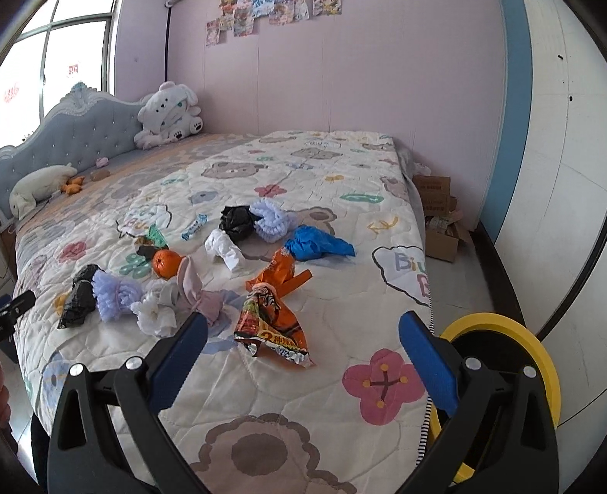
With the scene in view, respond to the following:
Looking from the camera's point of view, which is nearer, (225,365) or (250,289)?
(225,365)

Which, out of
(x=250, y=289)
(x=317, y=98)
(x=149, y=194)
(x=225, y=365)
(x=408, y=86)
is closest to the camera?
(x=225, y=365)

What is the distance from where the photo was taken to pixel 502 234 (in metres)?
1.01

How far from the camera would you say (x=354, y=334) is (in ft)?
0.80

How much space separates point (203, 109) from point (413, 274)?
7.496 feet

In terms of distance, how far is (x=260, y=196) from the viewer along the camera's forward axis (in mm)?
577

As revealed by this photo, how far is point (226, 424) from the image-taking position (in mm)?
149

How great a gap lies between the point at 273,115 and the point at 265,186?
1.34 m

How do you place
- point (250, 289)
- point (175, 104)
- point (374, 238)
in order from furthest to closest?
point (175, 104) > point (374, 238) > point (250, 289)

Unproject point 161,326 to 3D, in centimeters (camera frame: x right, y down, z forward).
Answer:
(-15.5, 8.6, 21.4)

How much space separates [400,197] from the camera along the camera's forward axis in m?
0.59

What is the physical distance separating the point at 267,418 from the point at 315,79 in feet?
5.93

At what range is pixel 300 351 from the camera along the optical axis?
0.638ft

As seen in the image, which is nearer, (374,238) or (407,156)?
(374,238)

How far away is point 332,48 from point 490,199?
1.50 metres

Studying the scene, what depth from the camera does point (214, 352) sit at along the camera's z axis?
0.21 metres

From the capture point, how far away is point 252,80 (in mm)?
1527

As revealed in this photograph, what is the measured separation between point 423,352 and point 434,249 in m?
1.45

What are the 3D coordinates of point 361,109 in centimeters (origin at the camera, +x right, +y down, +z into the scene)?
(39.4, -93.9, 139.3)

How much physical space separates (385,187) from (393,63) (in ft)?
3.88

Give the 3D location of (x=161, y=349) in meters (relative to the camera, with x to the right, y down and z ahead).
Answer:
(-0.057, 0.041, 0.077)

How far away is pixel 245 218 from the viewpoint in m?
0.38

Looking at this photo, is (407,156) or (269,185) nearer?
(269,185)
